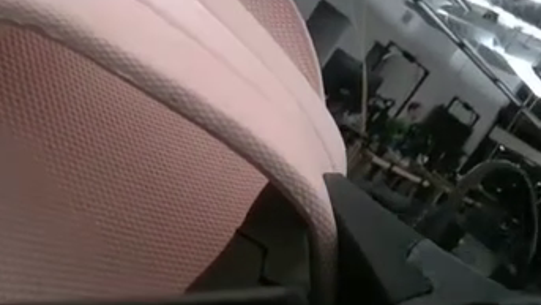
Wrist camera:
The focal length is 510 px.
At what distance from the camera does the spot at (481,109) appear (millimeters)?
4846 mm.

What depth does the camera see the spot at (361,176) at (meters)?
5.056 m.

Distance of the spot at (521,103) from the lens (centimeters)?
476.4 cm.

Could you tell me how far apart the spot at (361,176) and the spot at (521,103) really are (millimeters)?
1651 mm.

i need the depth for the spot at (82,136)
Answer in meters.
0.131 m.

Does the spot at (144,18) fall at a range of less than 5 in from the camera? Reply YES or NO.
YES.

